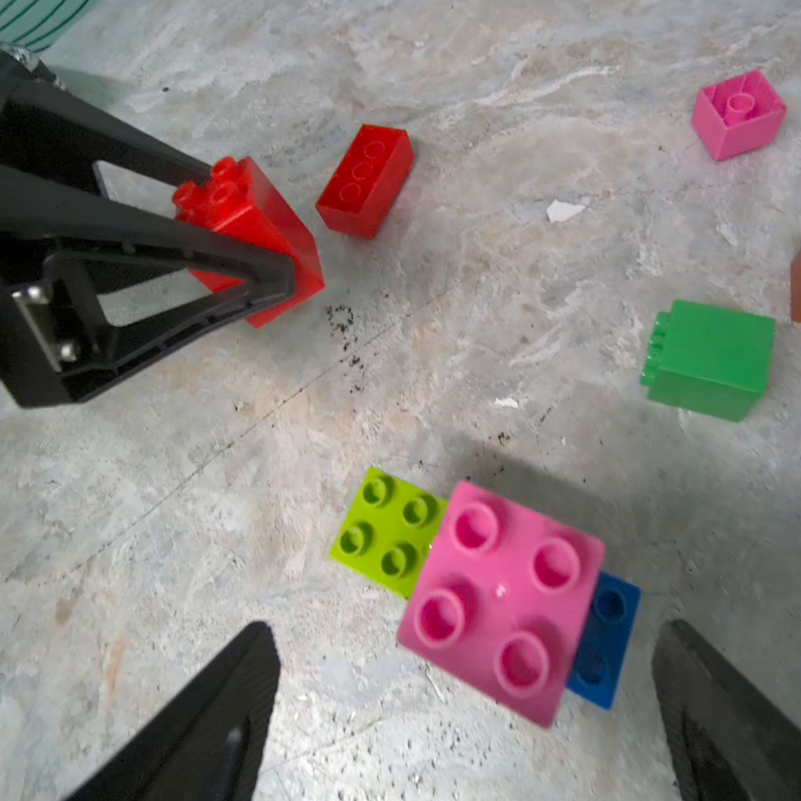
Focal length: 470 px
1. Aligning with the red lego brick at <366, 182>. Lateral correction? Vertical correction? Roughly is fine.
0.05 m to the left and 0.06 m up to line up with the red lego brick at <366, 182>.
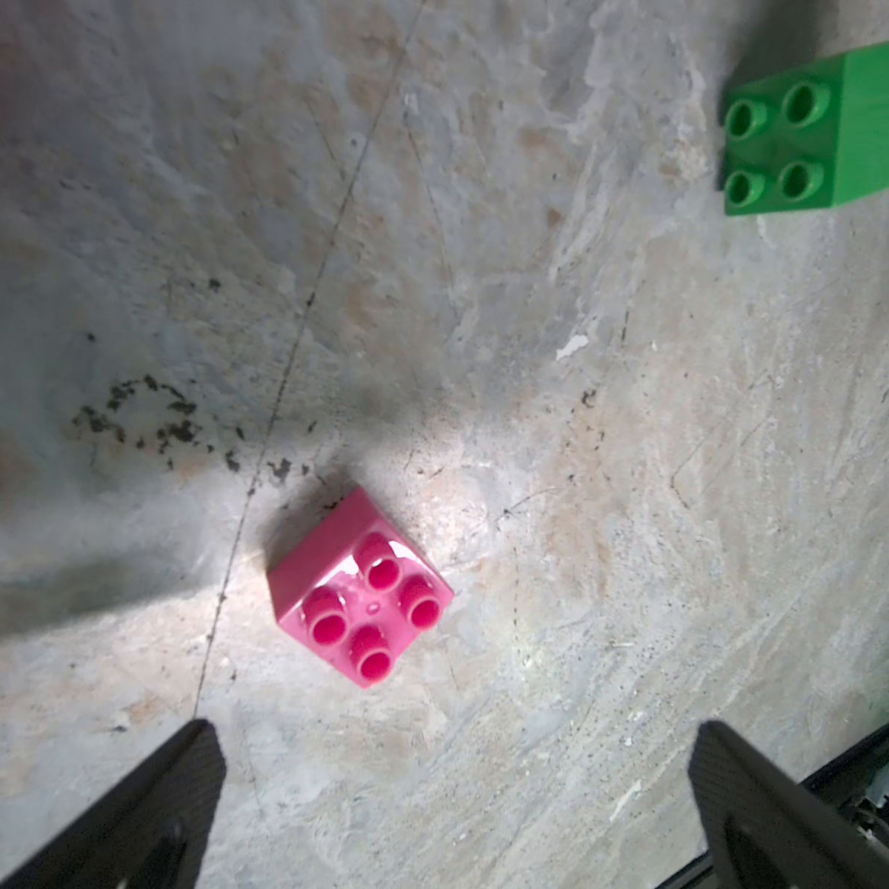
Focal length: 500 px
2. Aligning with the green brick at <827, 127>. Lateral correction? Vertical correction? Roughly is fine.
0.09 m to the right and 0.10 m up to line up with the green brick at <827, 127>.
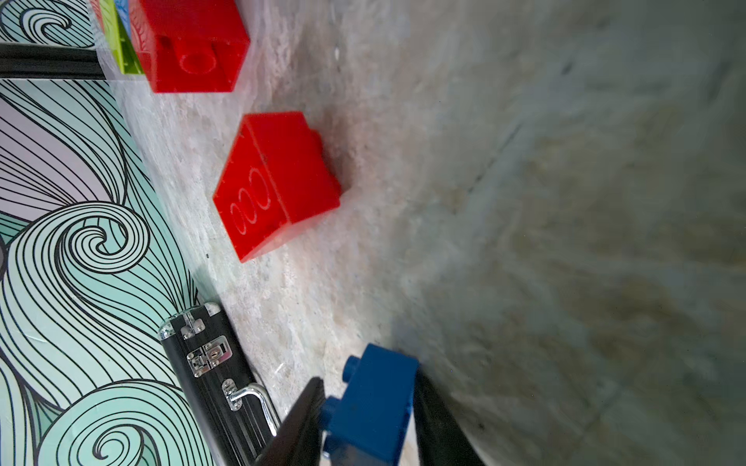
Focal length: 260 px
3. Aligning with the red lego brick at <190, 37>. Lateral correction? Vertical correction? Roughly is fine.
0.06 m to the left and 0.10 m up to line up with the red lego brick at <190, 37>.
